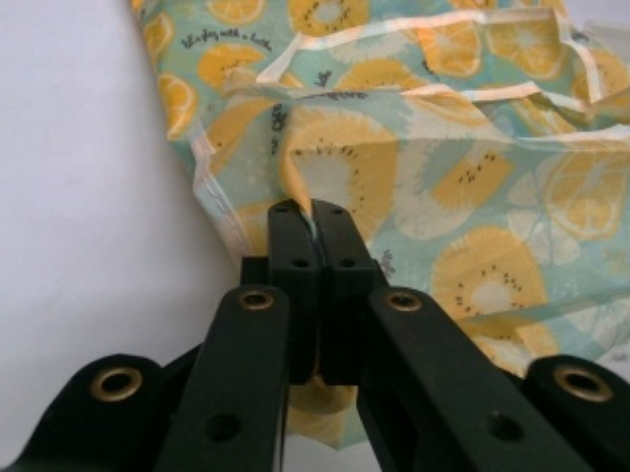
<question>Find the depth of the surface at (20, 262). Report lengths in inches.</question>
<answer>Approx. 6 inches</answer>
<question>what is distance between the surface at (491, 376) and the surface at (85, 115)
Report lengths in inches.</question>
<answer>Approx. 8 inches</answer>
<question>Between the surface at (85, 115) and the surface at (384, 309), which is nearer the lens?</question>
<answer>The surface at (384, 309)</answer>
<question>Would you say the surface at (38, 238) sits under 3 inches away from the camera? (Y/N)</question>
<answer>N</answer>
<question>Which one is farther, camera-wise: the surface at (174, 48) or the surface at (491, 376)?</question>
<answer>The surface at (174, 48)</answer>
